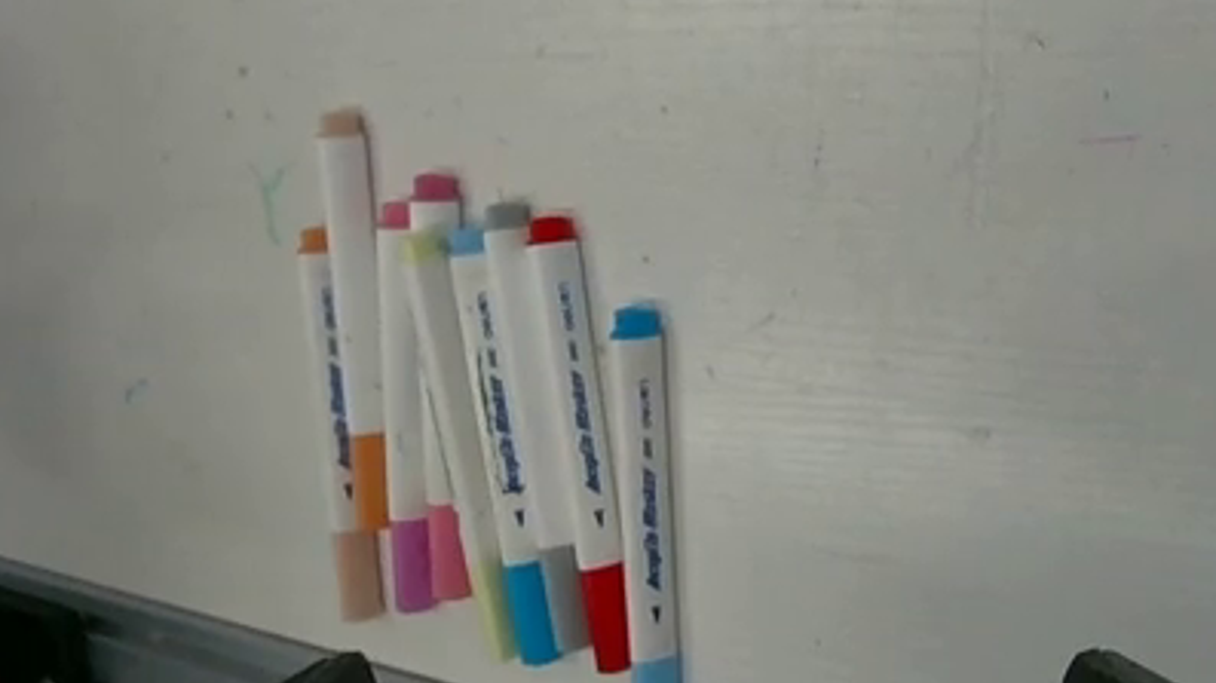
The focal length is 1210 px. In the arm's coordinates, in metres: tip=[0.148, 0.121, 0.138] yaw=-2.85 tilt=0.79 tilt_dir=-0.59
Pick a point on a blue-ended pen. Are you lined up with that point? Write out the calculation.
Blue-ended pen: at (638, 329)
Spot straight below the gripper: (1054, 390)
Gap right in the image ≈ -0.102 m
Gap up in the image ≈ 0.004 m
Image right, in the arm's axes = (cos(yaw), sin(yaw)) = (cos(-2.85), sin(-2.85)) = (-0.958, -0.287)
Image up, in the arm's axes = (-sin(yaw), cos(yaw)) = (0.287, -0.958)
Move = gap right · image right + gap up · image up = -0.102 · (-0.958, -0.287) + 0.004 · (0.287, -0.958) = (0.099, 0.025) m
New position = tip + move = (0.148, 0.121) + (0.099, 0.025) = (0.247, 0.146) m
Distance to move = √(0.099² + 0.025²) = 0.102 m
Lined up (within 0.02 m)? 0.102 ≥ 0.02, so no
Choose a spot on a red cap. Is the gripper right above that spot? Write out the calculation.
Red cap: at (604, 604)
Spot straight below the gripper: (1054, 390)
Gap right in the image ≈ -0.114 m
Gap up in the image ≈ -0.073 m
Image right, in the arm's axes = (cos(yaw), sin(yaw)) = (cos(-2.85), sin(-2.85)) = (-0.958, -0.287)
Image up, in the arm's axes = (-sin(yaw), cos(yaw)) = (0.287, -0.958)
Move = gap right · image right + gap up · image up = -0.114 · (-0.958, -0.287) + (-0.073) · (0.287, -0.958) = (0.088, 0.103) m
New position = tip + move = (0.148, 0.121) + (0.088, 0.103) = (0.236, 0.224) m
Distance to move = √(0.088² + 0.103²) = 0.135 m
Lined up (within 0.02 m)? 0.135 ≥ 0.02, so no
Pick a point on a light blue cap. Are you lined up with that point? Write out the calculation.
Light blue cap: at (653, 681)
Spot straight below the gripper: (1054, 390)
Gap right in the image ≈ -0.098 m
Gap up in the image ≈ -0.092 m
Image right, in the arm's axes = (cos(yaw), sin(yaw)) = (cos(-2.85), sin(-2.85)) = (-0.958, -0.287)
Image up, in the arm's axes = (-sin(yaw), cos(yaw)) = (0.287, -0.958)
Move = gap right · image right + gap up · image up = -0.098 · (-0.958, -0.287) + (-0.092) · (0.287, -0.958) = (0.067, 0.116) m
New position = tip + move = (0.148, 0.121) + (0.067, 0.116) = (0.215, 0.237) m
Distance to move = √(0.067² + 0.116²) = 0.134 m
Lined up (within 0.02 m)? 0.134 ≥ 0.02, so no
